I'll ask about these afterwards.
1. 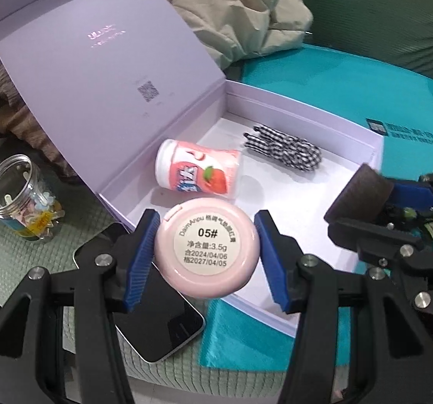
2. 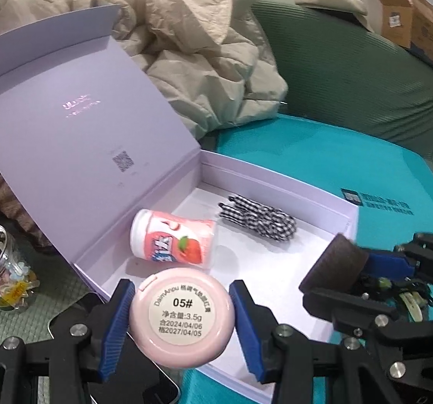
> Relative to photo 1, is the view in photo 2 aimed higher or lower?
Higher
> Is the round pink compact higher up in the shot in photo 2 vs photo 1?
No
